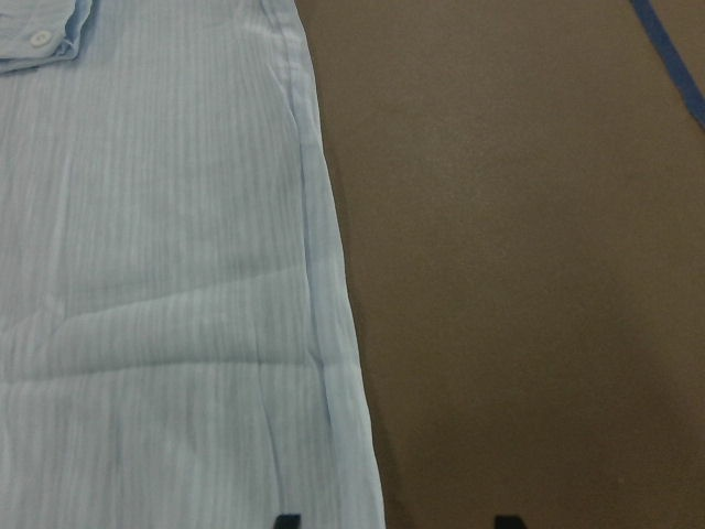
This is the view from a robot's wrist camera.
> Estimate the distance from the camera to the spot at (616, 401). Answer in m.
~0.185 m
> Please tell me the depth of the spot at (663, 406) as seen from the camera. Answer in m.
~0.182 m
> Please determine how far apart the spot at (333, 407) and the spot at (340, 471) are. Answer in m.
~0.023 m
> What distance is the spot at (672, 243) from the camera at? Answer in m.
~0.210 m
